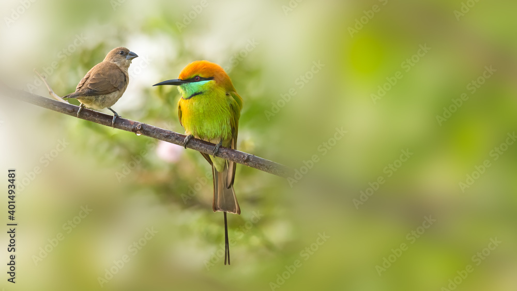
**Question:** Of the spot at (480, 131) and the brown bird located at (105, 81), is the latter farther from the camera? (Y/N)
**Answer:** Y

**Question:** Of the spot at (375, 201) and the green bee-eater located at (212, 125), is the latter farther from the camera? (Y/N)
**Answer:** Y

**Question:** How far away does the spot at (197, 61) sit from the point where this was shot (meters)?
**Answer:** Around 0.512 m

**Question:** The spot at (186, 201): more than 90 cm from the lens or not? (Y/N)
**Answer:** N

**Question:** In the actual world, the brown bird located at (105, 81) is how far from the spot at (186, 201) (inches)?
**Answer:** Around 5.4 in

